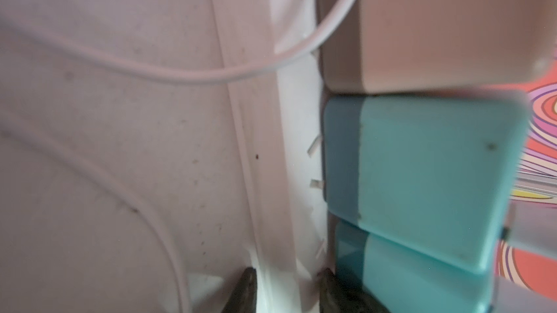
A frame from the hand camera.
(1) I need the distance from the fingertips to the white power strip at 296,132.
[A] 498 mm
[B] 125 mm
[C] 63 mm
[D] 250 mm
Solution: C
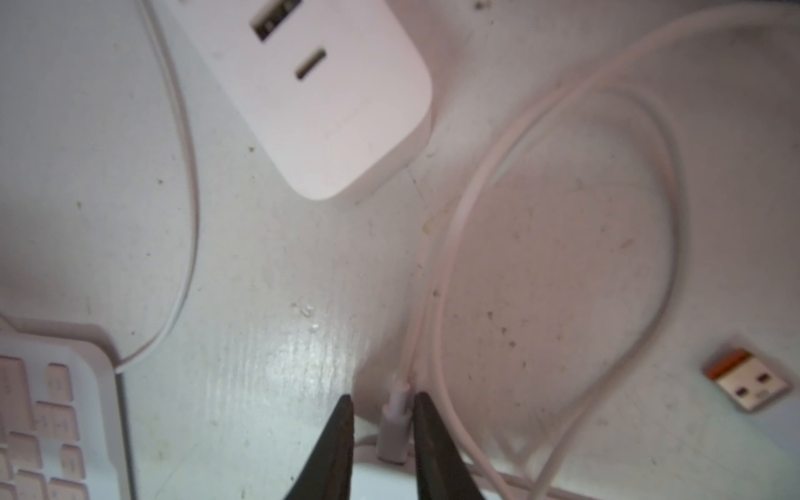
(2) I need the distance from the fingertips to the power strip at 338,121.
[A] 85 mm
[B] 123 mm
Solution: A
